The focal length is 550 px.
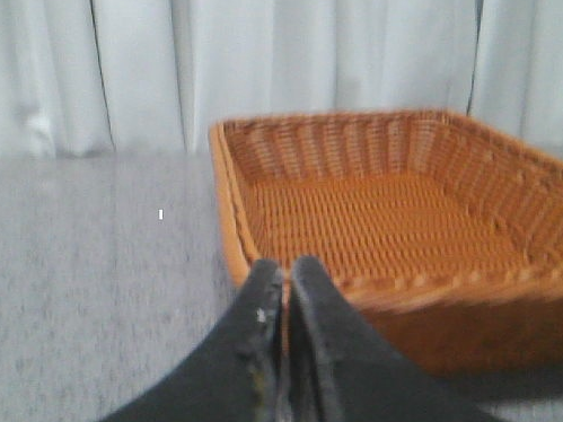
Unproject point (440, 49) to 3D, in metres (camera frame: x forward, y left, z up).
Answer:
(0.627, -0.182, 0.186)

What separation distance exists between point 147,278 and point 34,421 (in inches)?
5.02

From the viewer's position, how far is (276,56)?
0.624 m

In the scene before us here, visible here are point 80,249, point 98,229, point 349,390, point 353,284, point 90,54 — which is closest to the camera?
point 349,390

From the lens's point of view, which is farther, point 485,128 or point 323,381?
point 485,128

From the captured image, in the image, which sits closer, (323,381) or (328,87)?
(323,381)

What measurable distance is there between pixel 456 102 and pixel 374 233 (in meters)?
0.325

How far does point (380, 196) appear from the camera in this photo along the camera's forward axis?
1.575 ft

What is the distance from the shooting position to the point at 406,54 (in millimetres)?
627

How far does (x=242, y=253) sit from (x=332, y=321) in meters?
0.164

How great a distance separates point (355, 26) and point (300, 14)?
0.076m

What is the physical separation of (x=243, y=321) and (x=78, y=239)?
37.4cm

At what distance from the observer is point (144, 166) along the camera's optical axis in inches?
23.90

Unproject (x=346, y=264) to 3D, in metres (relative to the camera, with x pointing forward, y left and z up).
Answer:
(0.363, -0.042, -0.034)

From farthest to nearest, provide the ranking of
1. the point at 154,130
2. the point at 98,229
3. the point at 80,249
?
the point at 154,130, the point at 98,229, the point at 80,249

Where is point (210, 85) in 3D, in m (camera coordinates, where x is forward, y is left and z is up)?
(0.631, 0.082, 0.145)

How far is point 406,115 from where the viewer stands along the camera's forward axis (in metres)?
0.539

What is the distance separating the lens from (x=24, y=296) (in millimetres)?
350

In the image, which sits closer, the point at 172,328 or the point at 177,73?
the point at 172,328

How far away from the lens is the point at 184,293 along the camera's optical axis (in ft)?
1.146

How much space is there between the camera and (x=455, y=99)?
661mm

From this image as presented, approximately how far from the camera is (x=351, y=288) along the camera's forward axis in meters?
0.223

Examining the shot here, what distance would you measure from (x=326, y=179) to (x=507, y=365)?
0.274m
